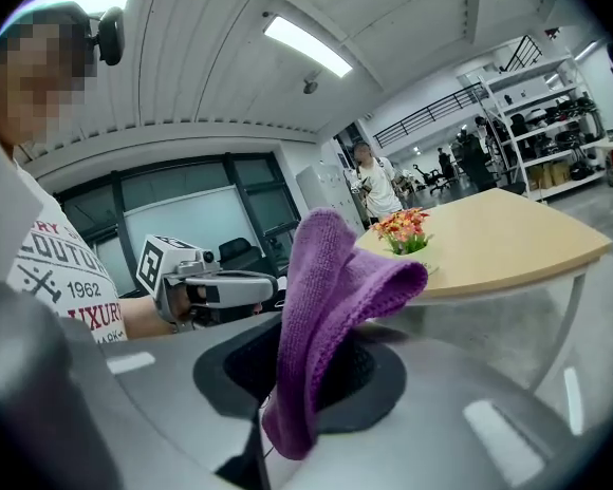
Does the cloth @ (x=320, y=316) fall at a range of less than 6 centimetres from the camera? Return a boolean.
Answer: False
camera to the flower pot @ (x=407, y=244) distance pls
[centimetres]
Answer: 40.4
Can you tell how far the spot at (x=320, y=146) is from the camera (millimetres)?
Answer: 3442
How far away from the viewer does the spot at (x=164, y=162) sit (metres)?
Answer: 1.661
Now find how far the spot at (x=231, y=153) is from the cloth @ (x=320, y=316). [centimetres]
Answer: 305.8
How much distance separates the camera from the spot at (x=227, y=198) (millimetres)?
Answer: 2290
